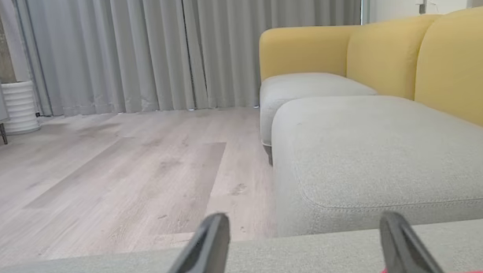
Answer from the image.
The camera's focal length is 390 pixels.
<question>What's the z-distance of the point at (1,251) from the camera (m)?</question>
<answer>Somewhere near 1.24 m.</answer>
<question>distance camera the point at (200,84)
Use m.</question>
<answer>Approximately 3.65 m.</answer>
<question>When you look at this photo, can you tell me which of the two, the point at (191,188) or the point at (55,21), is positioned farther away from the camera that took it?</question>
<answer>The point at (55,21) is the more distant one.</answer>
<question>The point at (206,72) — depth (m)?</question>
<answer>It's 3.63 m away.</answer>
